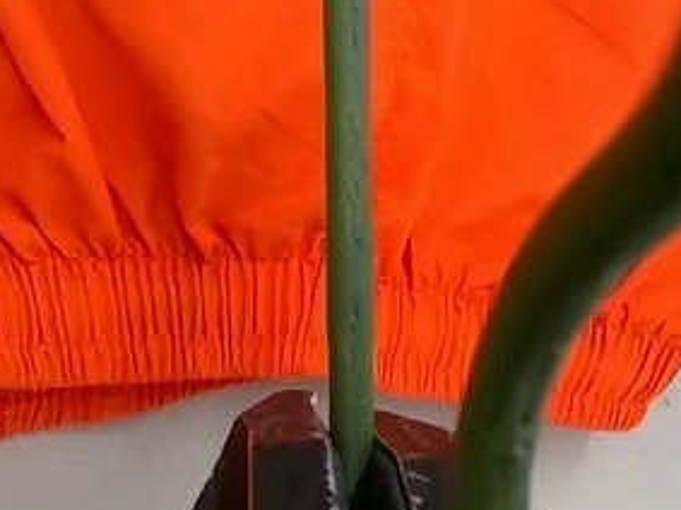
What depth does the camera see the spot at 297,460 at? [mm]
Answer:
72 mm
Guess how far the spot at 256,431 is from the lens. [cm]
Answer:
7.6 cm
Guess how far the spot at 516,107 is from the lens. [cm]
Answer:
17.9 cm
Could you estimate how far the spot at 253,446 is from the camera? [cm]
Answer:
7.4 cm
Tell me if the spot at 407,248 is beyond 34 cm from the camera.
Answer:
nope
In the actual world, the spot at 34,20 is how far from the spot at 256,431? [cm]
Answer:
10.6 cm
